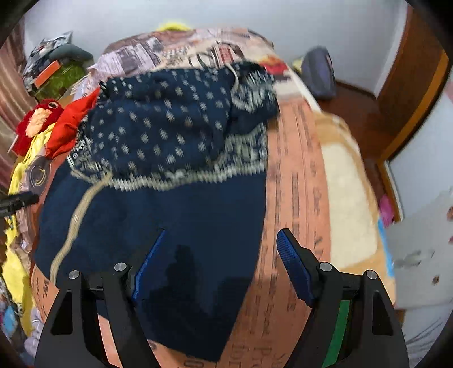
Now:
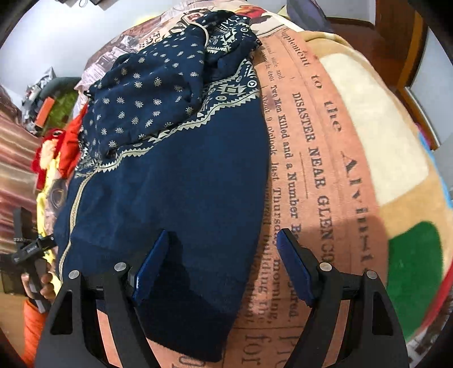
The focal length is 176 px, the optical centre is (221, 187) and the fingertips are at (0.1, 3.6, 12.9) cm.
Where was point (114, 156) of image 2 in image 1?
[128, 175]
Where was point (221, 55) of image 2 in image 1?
[244, 113]
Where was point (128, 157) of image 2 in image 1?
[146, 186]
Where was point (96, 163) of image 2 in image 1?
[101, 170]
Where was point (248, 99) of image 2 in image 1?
[258, 170]
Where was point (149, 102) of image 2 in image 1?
[173, 136]
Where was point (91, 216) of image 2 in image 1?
[99, 231]
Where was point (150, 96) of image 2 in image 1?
[175, 131]
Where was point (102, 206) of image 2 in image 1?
[113, 226]
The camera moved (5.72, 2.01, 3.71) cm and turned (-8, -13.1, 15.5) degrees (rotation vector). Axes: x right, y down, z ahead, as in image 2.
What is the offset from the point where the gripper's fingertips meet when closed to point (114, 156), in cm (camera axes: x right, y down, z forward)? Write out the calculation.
Match in image 1: (128, 175)
Lens distortion: too large to triangulate
Depth by eye ~ 18.3 cm
Right of the camera ~ -13.1 cm
Down from the camera ~ -3.8 cm
From the fingertips = (right, down, depth) - fingertips = (-13.1, -3.8, 18.3) - (0.1, 3.6, 12.9) = (-13.2, -7.4, 5.4) cm
If I closed now, would that point be between the fingertips? no
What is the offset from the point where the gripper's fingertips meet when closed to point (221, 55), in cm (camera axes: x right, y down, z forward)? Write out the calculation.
Match in image 1: (244, 113)
Lens distortion: large, but it has little effect on this depth
Corrected for the turn = (244, 113) rotated by (8, 13.1, -15.5) degrees = (262, 68)
Parallax in x = 262 - 221 = 41 px
Pixels from centre = 262 - 221 = 41 px
Depth = (focal length * move right - pixels from centre * move ahead) / parallax = (176 * 5.72 - 41 * 3.71) / 41 = (1006.72 - 152.11) / 41 = 854.61 / 41 = 20.8 cm
Right of the camera ~ 0.1 cm
Down from the camera ~ -19.7 cm
From the fingertips = (right, down, depth) - fingertips = (0.1, -19.7, 20.8) - (0.1, 3.6, 12.9) = (0.0, -23.3, 7.9) cm
If I closed now, would that point be between the fingertips? no
